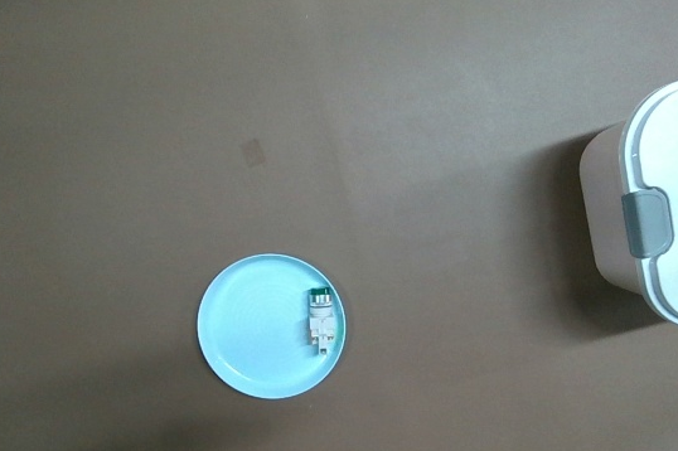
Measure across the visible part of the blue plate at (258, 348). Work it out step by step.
Physical span ≈ 18.5 cm
Edges: (271, 253), (271, 398)
Span in pixels = 398 − 253 = 145 px
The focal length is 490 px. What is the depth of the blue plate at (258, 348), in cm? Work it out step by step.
Distance from the camera = focal length × physical span ÷ span in pixels = 490 × 18.5 ÷ 145 = 62.5 cm
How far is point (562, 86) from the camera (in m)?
0.583
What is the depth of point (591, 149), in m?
0.558
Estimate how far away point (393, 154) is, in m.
0.594
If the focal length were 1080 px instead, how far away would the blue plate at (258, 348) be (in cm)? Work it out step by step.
Distance from the camera = focal length × physical span ÷ span in pixels = 1080 × 18.5 ÷ 145 = 137.8 cm
